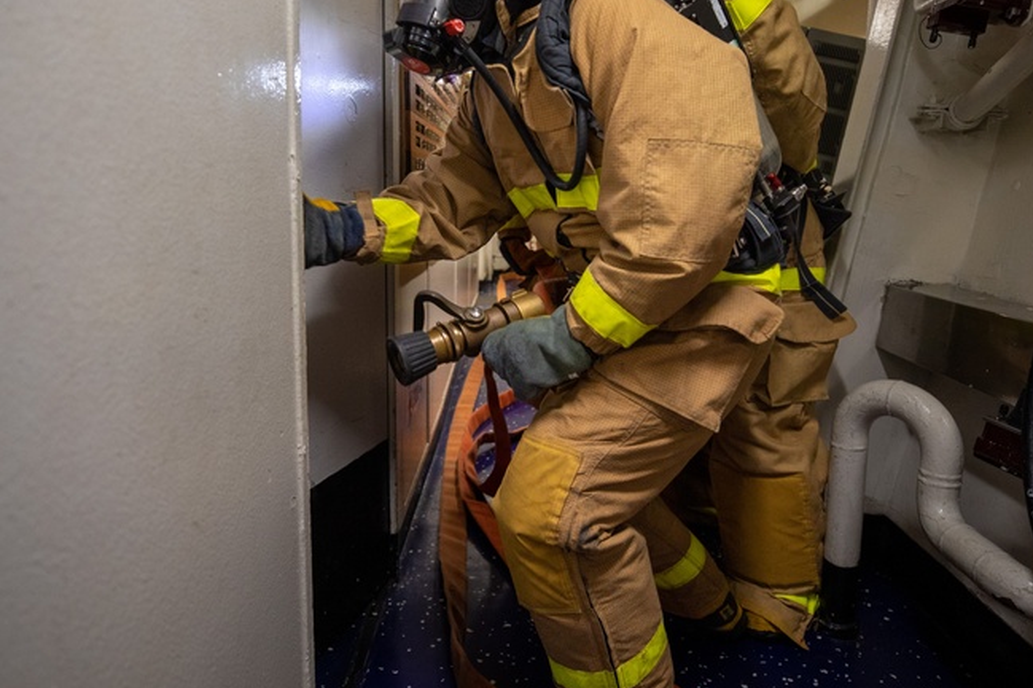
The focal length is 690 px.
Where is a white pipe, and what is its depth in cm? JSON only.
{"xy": [944, 508], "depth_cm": 124.6}
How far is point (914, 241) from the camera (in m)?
1.511
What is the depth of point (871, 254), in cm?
152.6
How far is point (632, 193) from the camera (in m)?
0.909
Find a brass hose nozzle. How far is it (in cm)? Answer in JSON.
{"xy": [452, 332], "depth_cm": 110.1}
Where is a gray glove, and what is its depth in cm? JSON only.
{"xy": [537, 354], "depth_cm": 101.5}
